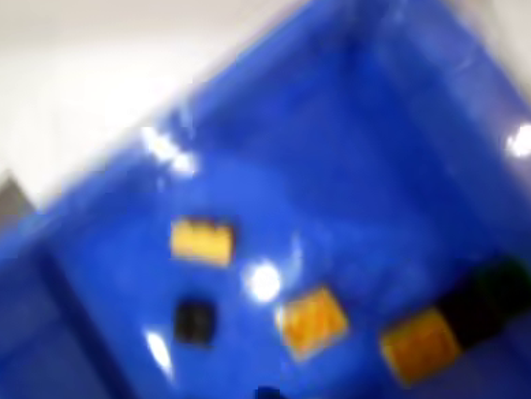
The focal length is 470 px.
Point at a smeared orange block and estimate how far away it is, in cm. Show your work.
Position in the image: (419, 347)
Edge pixels: (389, 363), (451, 330)
Size in the image = sqrt((451 - 389)^2 + (363 - 330)^2) = 70 px
Real size: about 3.0 cm
Depth = focal length * real size / size in the image = 470 * 3.0 / 70 = 20.1 cm
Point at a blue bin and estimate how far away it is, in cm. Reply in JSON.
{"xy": [374, 159], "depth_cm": 21.3}
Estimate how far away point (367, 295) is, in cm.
22.1
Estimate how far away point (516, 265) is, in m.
0.20
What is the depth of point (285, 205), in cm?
22.5
